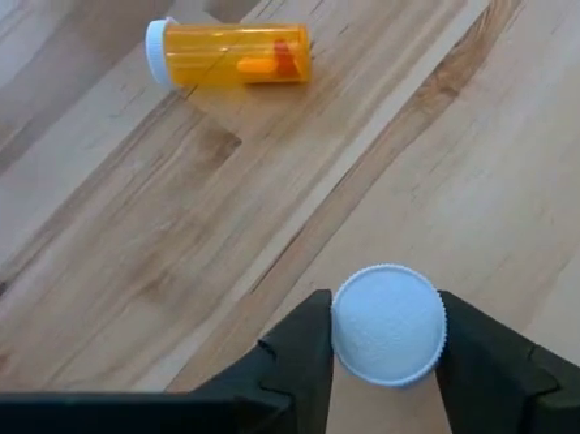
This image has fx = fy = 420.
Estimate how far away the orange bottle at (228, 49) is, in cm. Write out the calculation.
Actual size: about 6.6 cm
Endpoints: (146, 54), (310, 46)
Size in the image = sqrt((310 - 146)^2 + (54 - 46)^2) = 164 px
Distance = focal length * actual size / size in the image = 420 * 6.6 / 164 = 16.9 cm
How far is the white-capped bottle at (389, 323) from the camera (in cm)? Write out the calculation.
Actual size: about 2.5 cm
Endpoints: (389, 263), (389, 386)
Size in the image = 386 - 263 = 123 px
Distance = focal length * actual size / size in the image = 420 * 2.5 / 123 = 8.5 cm
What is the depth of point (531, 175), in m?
0.169
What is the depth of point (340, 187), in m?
0.173
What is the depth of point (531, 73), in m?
0.181
